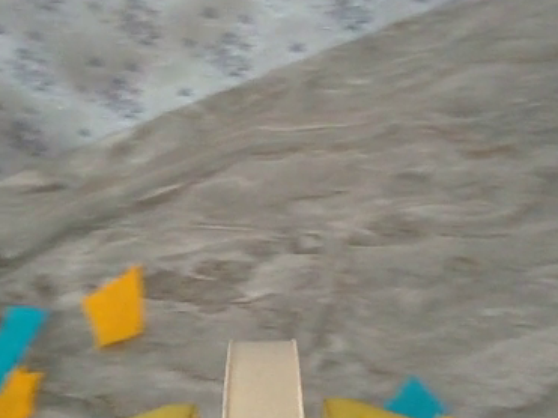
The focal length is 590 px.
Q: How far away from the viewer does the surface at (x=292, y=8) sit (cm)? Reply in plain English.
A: Depth: 51.2 cm.
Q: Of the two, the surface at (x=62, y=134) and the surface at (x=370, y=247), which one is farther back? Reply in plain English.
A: The surface at (x=62, y=134) is deeper.
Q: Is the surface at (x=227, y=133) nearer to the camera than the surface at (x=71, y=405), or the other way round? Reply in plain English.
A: The surface at (x=71, y=405) is closest.
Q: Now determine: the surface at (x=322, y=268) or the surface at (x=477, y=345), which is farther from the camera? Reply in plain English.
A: It would be the surface at (x=322, y=268).
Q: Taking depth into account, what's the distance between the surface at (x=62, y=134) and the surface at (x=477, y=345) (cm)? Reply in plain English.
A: 45.0 cm or so.
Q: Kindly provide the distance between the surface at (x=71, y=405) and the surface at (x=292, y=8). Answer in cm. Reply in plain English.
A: It comes to 36.6 cm.
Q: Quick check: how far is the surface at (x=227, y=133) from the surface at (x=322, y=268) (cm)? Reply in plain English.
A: Estimated: 18.6 cm.
